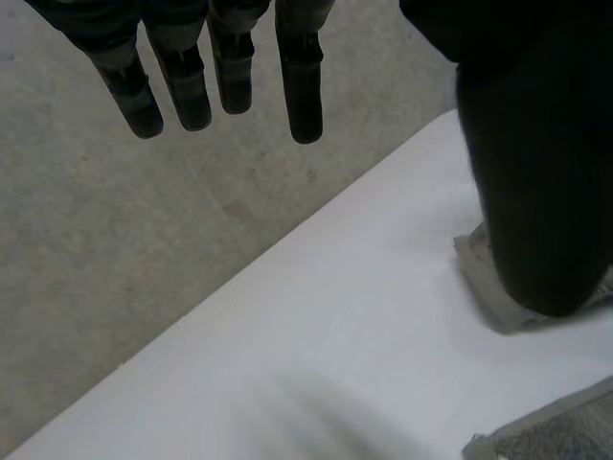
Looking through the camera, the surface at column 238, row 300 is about 0.632 m away.
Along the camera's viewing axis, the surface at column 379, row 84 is 0.888 m out.
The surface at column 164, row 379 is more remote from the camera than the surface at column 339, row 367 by 0.158 m.
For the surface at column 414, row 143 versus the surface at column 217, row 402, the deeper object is the surface at column 414, row 143.
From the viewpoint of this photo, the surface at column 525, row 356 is 0.279 m away.
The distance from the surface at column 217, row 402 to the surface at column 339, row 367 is 0.155 m.
